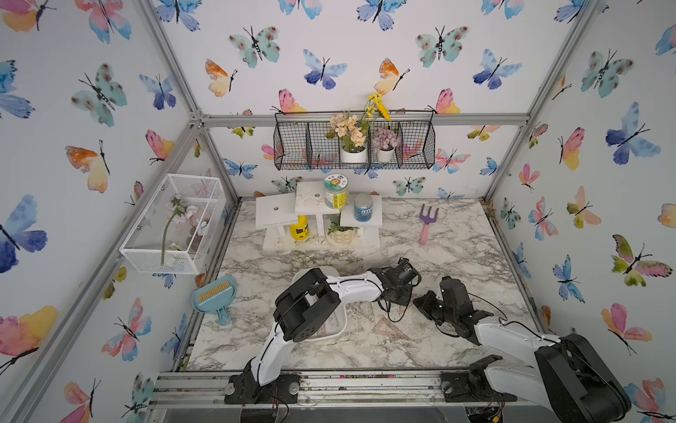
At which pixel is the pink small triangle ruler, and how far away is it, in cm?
(398, 333), 85.6 cm
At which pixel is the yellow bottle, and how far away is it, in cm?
(300, 231), 101.4 cm
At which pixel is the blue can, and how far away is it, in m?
(363, 202), 0.898 m
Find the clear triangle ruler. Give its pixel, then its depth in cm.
(366, 308), 90.8 cm
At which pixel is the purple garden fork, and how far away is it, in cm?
(427, 219), 116.4 cm
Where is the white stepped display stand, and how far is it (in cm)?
(300, 218), 97.9 cm
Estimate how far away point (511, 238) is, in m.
1.151
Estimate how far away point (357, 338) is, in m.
0.846
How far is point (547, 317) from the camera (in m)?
0.914
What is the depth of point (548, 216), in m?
0.899
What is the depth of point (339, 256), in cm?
104.0
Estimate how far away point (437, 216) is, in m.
1.174
